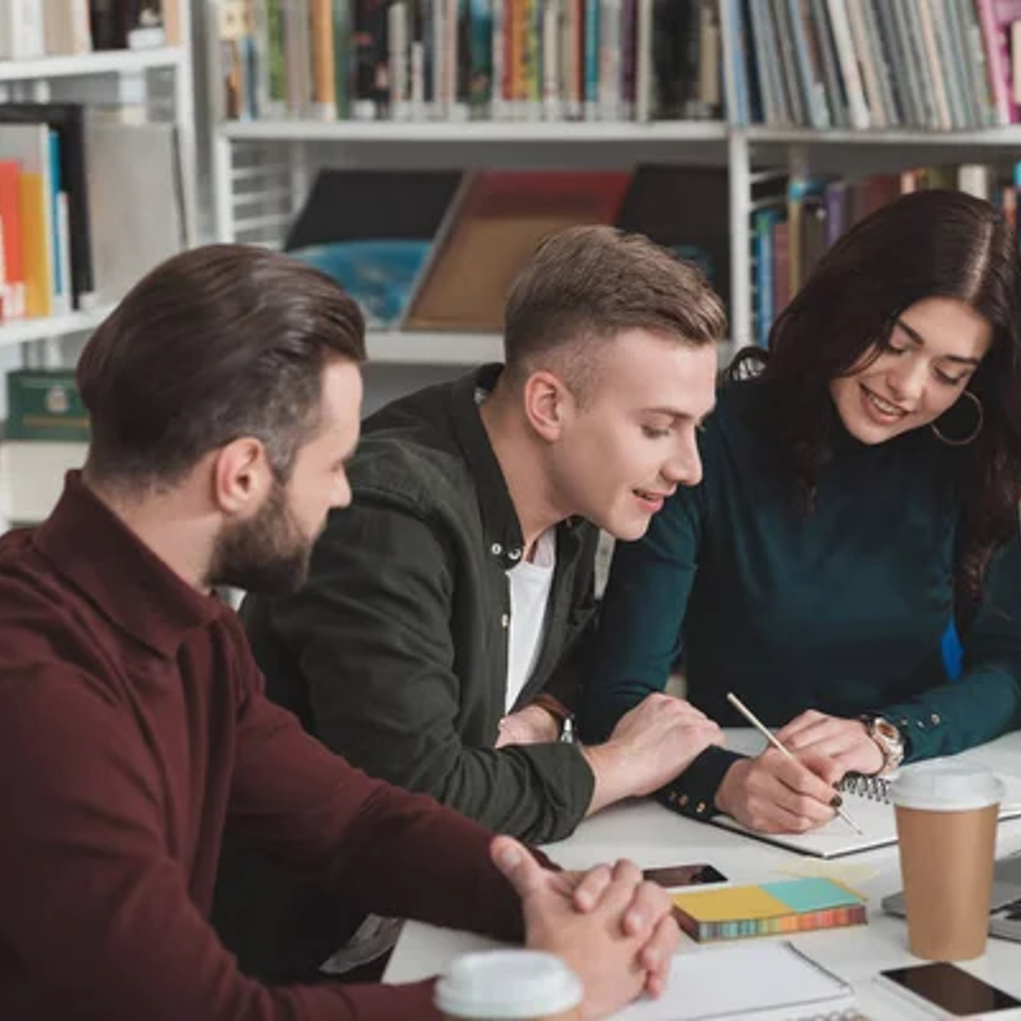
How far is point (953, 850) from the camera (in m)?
3.060
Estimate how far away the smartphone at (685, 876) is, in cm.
328.8
